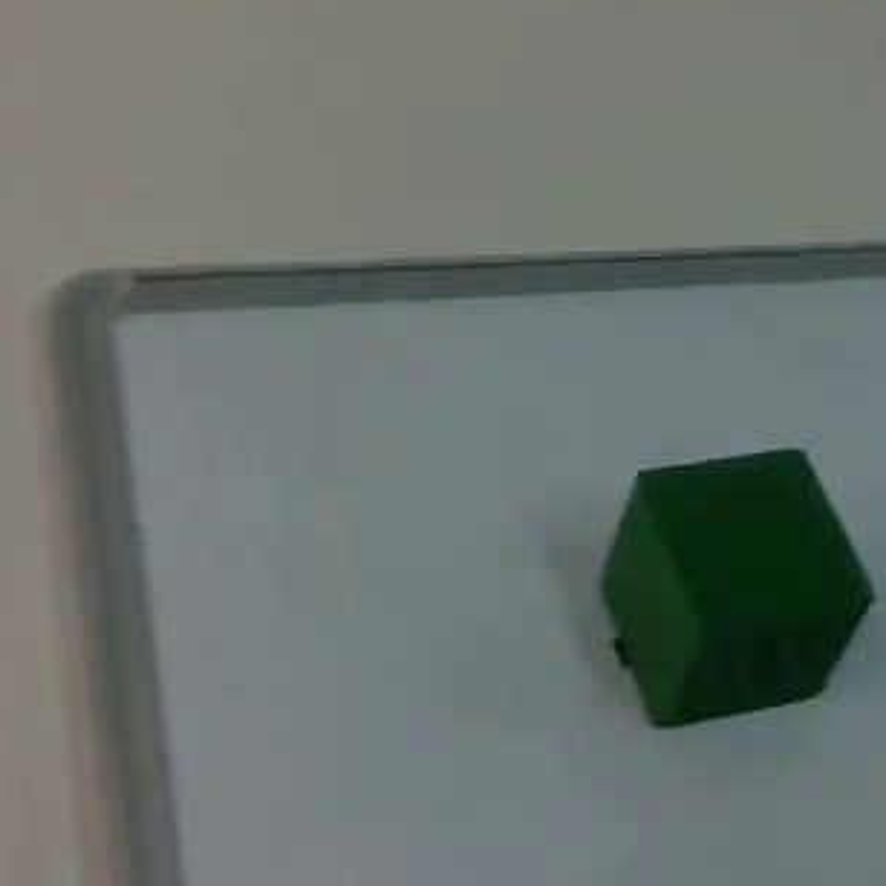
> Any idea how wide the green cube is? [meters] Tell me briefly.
For the green cube, the width is 0.068 m.
